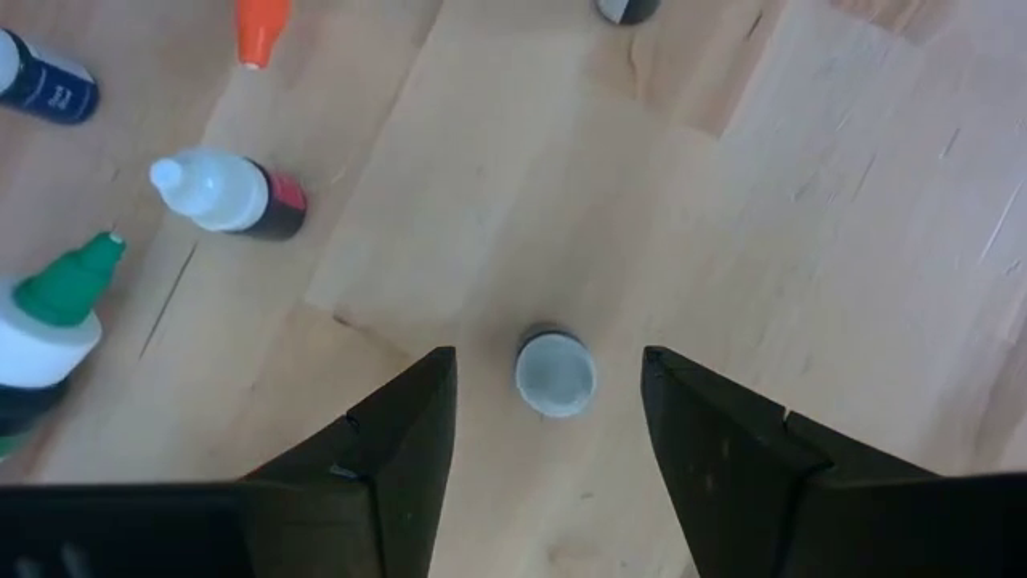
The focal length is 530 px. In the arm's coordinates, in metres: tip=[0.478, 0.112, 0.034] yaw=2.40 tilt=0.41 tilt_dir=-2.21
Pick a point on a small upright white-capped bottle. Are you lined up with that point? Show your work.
Small upright white-capped bottle: pixel (556, 371)
Spot straight below the gripper: (559, 371)
Error right in the picture ≈ -0.001 m
Error up in the picture ≈ 0.000 m
Picture right, in the arm's axes = (cos(yaw), sin(yaw)) = (cos(2.40), sin(2.40)) = (-0.737, 0.675)
Picture up, in the arm's axes = (-sin(yaw), cos(yaw)) = (-0.675, -0.737)
Move = error right × picture right + error up × picture up = -0.001 × (-0.737, 0.675) + 0.000 × (-0.675, -0.737) = (0.001, -0.001) m
New position = tip + move = (0.478, 0.112) + (0.001, -0.001) = (0.479, 0.111) m
Length of the move = √(0.001² + (-0.001)²) = 0.001 m
Lined up (within 0.02 m)? 0.001 < 0.02, so yes
